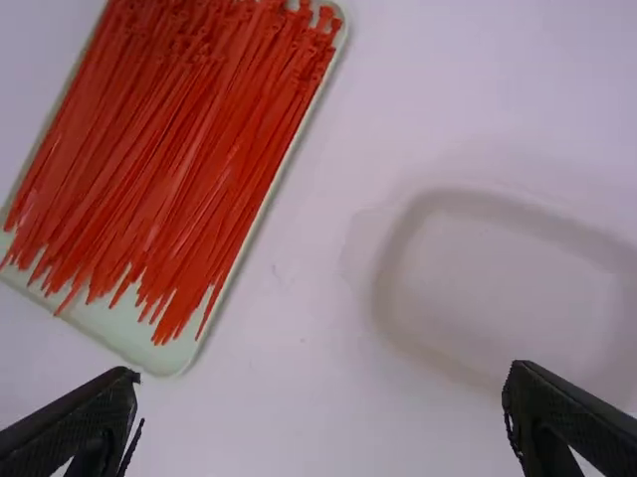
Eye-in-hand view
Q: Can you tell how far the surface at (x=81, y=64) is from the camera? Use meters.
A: 0.407 m
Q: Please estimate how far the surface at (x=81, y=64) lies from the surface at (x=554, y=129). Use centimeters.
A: 46.1 cm
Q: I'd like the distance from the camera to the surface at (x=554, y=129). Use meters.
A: 0.312 m
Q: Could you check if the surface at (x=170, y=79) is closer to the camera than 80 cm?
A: yes
